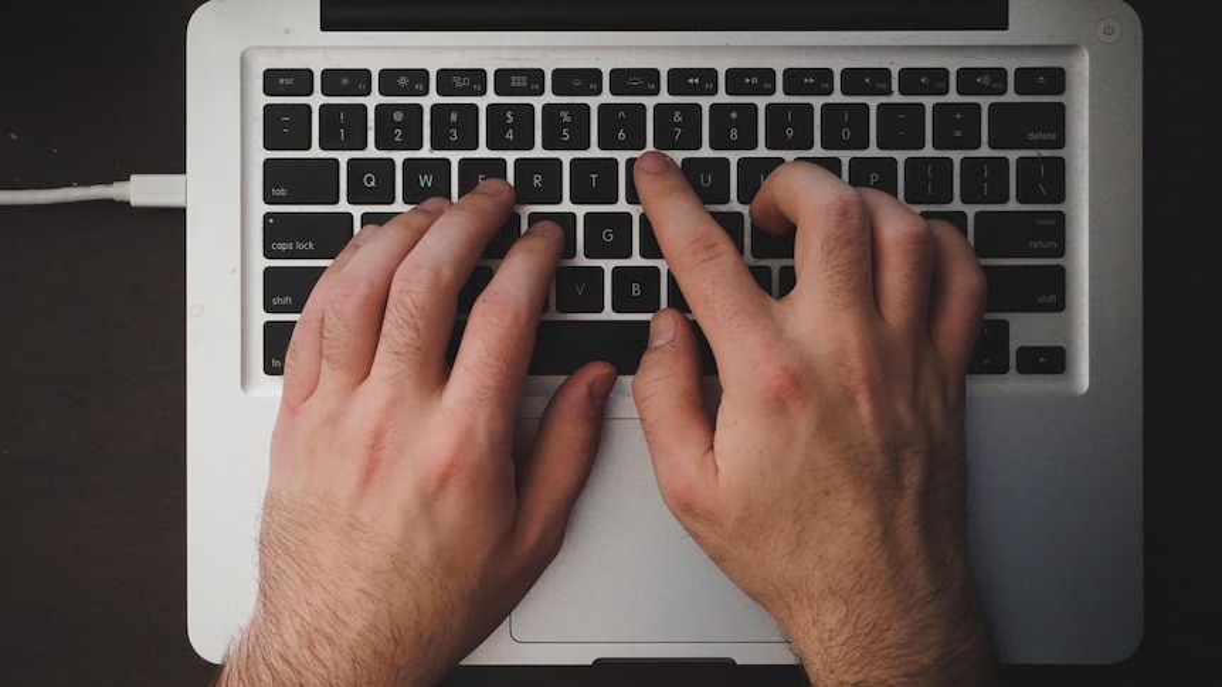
Give me the longest visible dimension of the laptop keyboard.
(A) 2.249m
(B) 1.123m
(C) 0.280m
(D) 0.561m
C
The function key row: how long?
(A) 0.172m
(B) 0.430m
(C) 0.109m
(D) 0.272m
D
What is the direct line distance between the trackpad located at 632,567 and the shift key located at 1025,288?
(A) 0.165m
(B) 0.426m
(C) 0.685m
(D) 0.265m
A
